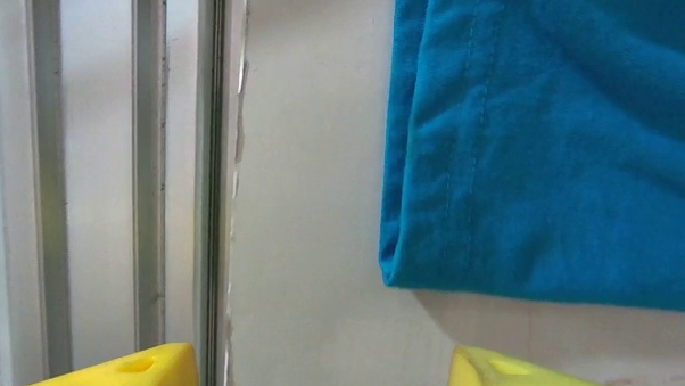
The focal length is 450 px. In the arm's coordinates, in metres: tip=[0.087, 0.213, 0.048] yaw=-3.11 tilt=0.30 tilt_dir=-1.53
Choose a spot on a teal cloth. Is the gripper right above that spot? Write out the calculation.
Teal cloth: at (534, 163)
Going straight down, the gripper lands at: (325, 296)
Error right in the picture: about 0.054 m
Error up in the picture: about 0.040 m
Picture right, in the arm's axes = (cos(yaw), sin(yaw)) = (cos(-3.11), sin(-3.11)) = (-1.000, -0.032)
Picture up, in the arm's axes = (-sin(yaw), cos(yaw)) = (0.032, -1.000)
Move = error right * picture right + error up * picture up = 0.054 * (-1.000, -0.032) + 0.040 * (0.032, -1.000) = (-0.053, -0.042) m
Target = tip + move = (0.087, 0.213) + (-0.053, -0.042) = (0.034, 0.171) m
Distance to move = sqrt((-0.053)^2 + (-0.042)^2) = 0.068 m
Lined up (within 0.02 m)? 0.068 >= 0.02, so no
